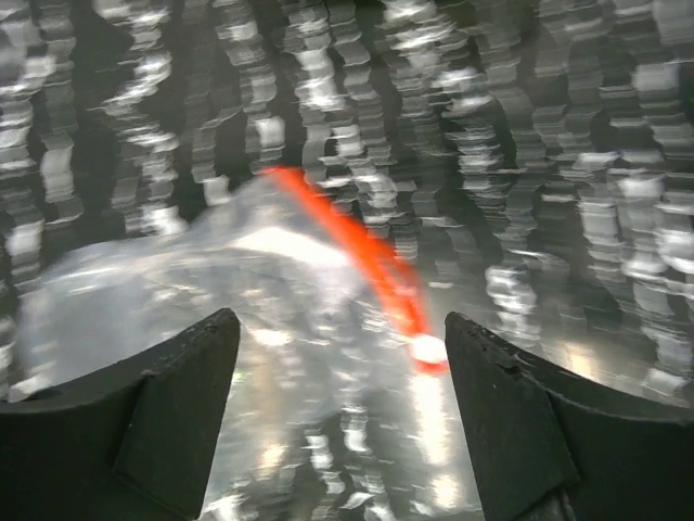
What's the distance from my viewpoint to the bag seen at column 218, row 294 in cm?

It's roughly 37.6 centimeters from the lens.

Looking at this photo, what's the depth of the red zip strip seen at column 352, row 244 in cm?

Roughly 38.4 centimeters from the viewpoint.

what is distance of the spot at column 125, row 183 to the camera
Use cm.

Approximately 38.2 centimeters.

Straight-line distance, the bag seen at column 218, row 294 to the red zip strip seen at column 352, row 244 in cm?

I'd say 12.8 centimeters.

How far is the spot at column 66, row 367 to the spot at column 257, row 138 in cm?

Close to 26.4 centimeters.

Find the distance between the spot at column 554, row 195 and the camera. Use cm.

It's about 39.4 centimeters away.

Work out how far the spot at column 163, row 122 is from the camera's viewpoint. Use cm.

38.8 centimeters or so.

